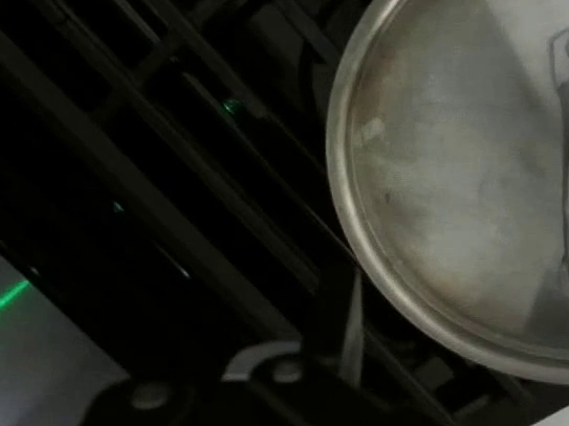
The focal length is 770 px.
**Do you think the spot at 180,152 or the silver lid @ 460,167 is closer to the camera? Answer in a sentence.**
Of the spot at 180,152 and the silver lid @ 460,167, the camera is closer to the silver lid @ 460,167.

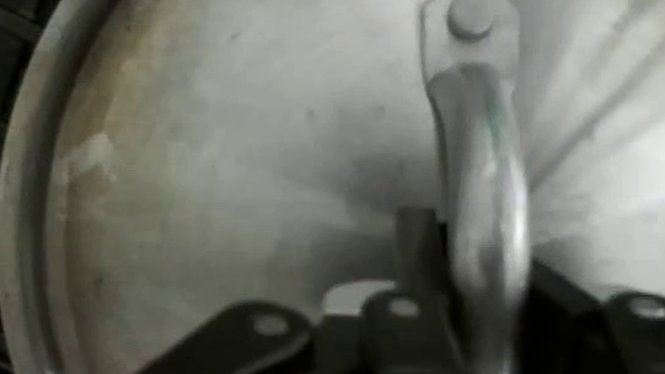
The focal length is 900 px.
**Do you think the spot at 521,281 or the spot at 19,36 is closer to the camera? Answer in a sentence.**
Of the spot at 521,281 and the spot at 19,36, the camera is closer to the spot at 521,281.

